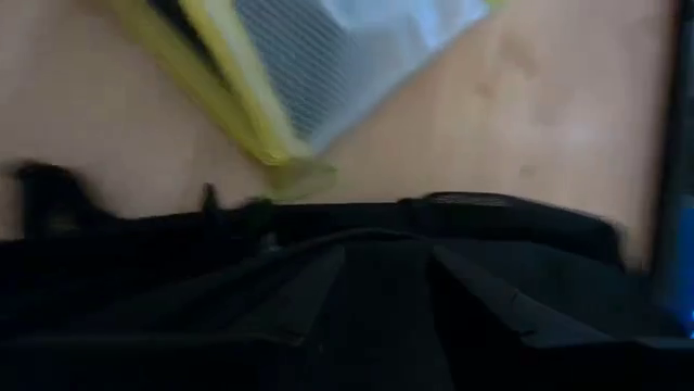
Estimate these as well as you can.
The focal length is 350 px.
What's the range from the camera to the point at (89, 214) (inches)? Around 6.5 in.
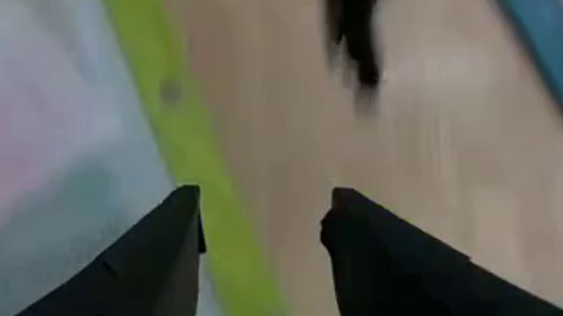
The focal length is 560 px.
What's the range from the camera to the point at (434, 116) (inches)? Around 13.7 in.
